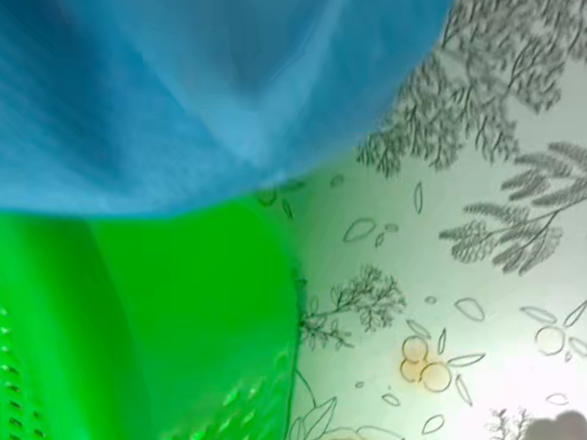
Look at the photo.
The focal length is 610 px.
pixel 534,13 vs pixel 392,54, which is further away pixel 534,13
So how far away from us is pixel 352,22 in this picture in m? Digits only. 0.065
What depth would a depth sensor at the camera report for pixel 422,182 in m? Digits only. 0.169
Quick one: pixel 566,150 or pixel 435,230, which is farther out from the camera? pixel 435,230
